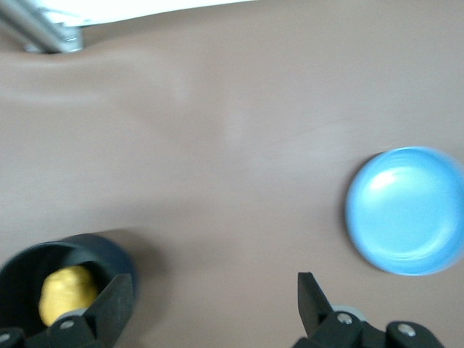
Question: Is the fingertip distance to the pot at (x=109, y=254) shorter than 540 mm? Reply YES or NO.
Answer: YES

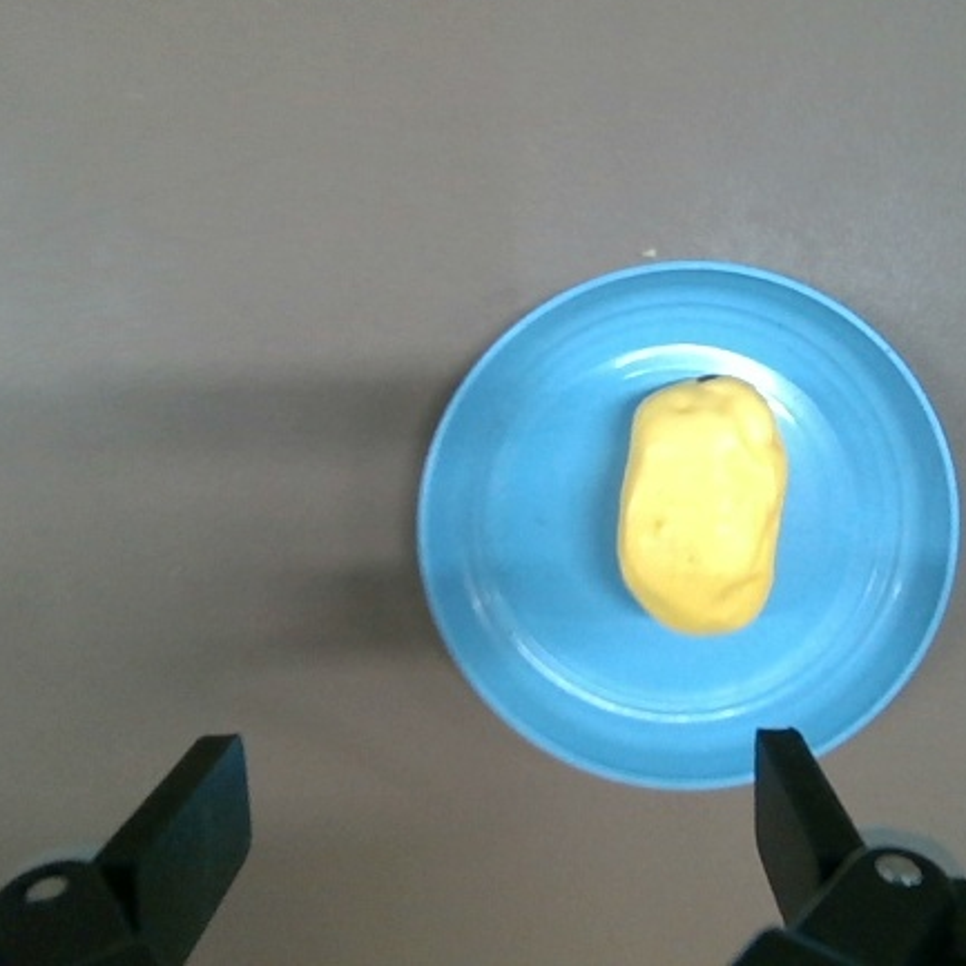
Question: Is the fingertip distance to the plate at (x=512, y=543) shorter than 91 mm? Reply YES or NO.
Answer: NO

